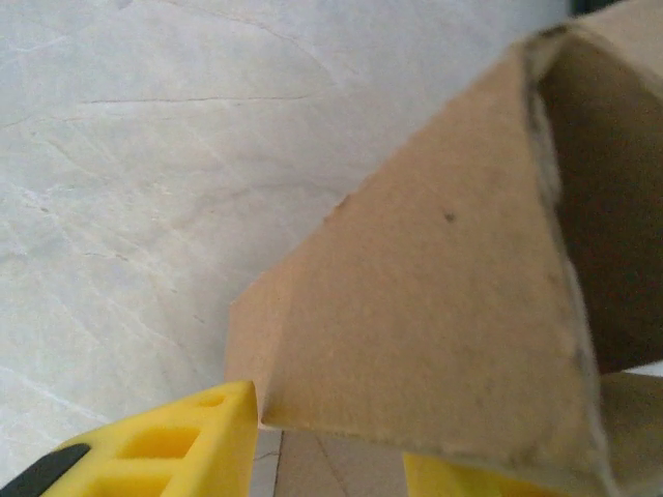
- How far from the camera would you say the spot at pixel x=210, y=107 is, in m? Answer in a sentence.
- The spot at pixel x=210, y=107 lies at roughly 0.186 m from the camera.
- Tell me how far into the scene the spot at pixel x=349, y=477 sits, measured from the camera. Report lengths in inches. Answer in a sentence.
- The spot at pixel x=349, y=477 lies at roughly 7.4 in from the camera.
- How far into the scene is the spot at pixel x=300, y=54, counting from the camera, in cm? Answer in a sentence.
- Relative to the camera, the spot at pixel x=300, y=54 sits at a depth of 21.1 cm.
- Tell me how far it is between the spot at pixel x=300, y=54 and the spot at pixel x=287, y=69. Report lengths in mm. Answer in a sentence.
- The actual distance between the spot at pixel x=300, y=54 and the spot at pixel x=287, y=69 is close to 13 mm.
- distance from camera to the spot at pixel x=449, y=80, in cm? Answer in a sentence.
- Looking through the camera, the spot at pixel x=449, y=80 is about 25.3 cm away.
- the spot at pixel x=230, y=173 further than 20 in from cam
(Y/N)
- N
